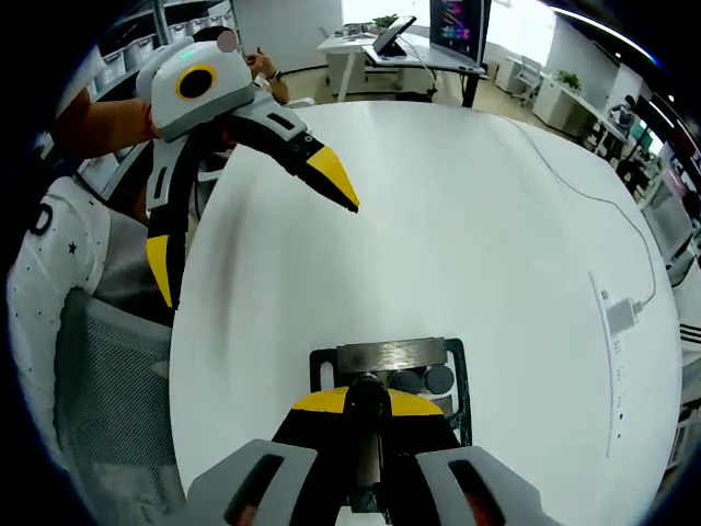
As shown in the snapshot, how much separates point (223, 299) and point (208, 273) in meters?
0.05

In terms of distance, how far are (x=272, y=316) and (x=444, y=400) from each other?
169 mm

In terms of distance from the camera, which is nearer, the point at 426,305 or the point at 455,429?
the point at 455,429

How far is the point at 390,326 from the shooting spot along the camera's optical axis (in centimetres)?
20.7

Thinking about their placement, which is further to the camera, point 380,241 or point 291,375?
point 380,241

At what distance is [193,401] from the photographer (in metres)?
0.17

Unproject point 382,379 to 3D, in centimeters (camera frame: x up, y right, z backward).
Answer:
(-6.8, 1.5, -14.6)

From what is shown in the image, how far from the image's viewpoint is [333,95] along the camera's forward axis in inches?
74.87

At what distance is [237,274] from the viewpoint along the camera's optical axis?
234mm

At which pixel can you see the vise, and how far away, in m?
[394, 353], 0.156 m

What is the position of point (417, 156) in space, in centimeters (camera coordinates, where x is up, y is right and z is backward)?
(18.3, 8.6, -30.7)

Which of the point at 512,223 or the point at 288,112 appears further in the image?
the point at 512,223

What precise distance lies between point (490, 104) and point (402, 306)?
3.04 meters

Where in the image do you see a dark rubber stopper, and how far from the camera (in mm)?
[365, 386], 121 mm

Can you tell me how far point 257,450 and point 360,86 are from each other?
2.89 m

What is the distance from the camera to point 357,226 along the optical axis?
25.4cm

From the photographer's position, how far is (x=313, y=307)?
21.7cm

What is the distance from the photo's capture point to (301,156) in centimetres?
13.4

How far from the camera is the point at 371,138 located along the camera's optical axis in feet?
1.08
